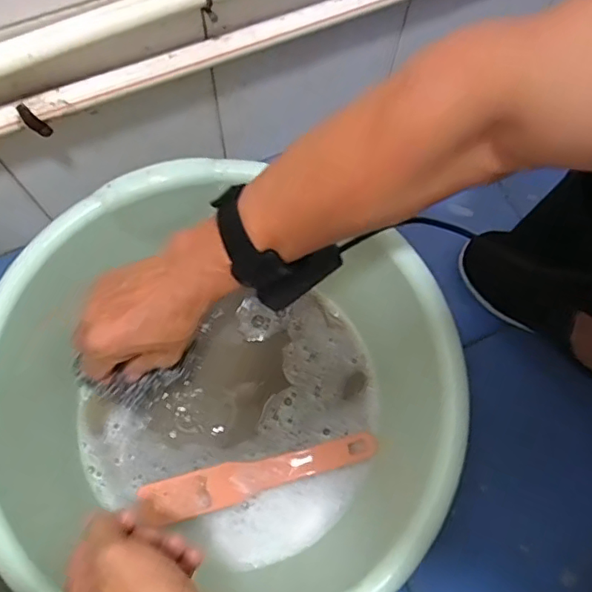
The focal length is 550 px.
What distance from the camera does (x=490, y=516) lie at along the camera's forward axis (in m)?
0.54

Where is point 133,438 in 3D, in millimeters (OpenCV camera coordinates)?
(-159, 139, 536)

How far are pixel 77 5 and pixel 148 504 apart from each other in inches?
15.86

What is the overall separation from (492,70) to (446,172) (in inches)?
2.38

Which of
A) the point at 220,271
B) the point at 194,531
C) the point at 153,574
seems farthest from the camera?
the point at 194,531

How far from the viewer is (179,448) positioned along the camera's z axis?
1.755ft

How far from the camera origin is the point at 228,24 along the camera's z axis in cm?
45.6

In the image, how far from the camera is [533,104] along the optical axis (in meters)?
0.22

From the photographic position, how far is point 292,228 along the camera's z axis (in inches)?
13.21

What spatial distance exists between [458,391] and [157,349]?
0.752 feet

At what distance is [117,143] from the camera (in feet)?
1.73

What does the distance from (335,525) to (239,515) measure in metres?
0.09

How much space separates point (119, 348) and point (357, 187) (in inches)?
8.45

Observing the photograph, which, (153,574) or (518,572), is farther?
(518,572)

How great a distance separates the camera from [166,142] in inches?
21.71

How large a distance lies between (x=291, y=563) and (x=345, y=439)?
12.1 centimetres

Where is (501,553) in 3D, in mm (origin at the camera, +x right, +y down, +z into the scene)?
(201, 253, 540)

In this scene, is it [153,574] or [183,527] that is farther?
[183,527]

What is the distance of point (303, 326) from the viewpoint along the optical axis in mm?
575

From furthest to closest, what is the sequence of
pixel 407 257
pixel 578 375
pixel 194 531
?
pixel 578 375 → pixel 194 531 → pixel 407 257

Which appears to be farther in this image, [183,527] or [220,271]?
[183,527]

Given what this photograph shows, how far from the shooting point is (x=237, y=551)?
0.50 m

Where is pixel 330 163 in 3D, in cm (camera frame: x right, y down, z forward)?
(1.8, -7.1, 29.5)
